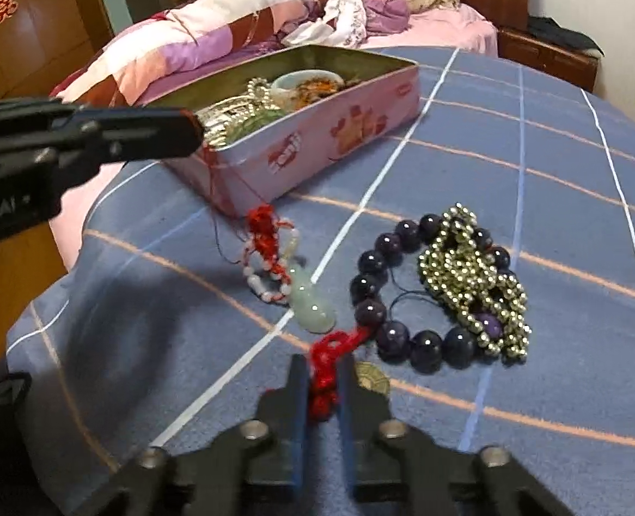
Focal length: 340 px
In camera coordinates, pixel (79, 455) has a depth of 0.10 m.
In camera coordinates, pixel (330, 413) has a depth of 0.11 m.
In camera coordinates, pixel (415, 216) has a depth of 0.18 m.
In camera coordinates, pixel (298, 58) has a depth of 0.32 m.
In camera coordinates, pixel (395, 106) has a depth of 0.24 m.
In camera coordinates, pixel (371, 141) has a depth of 0.24 m.
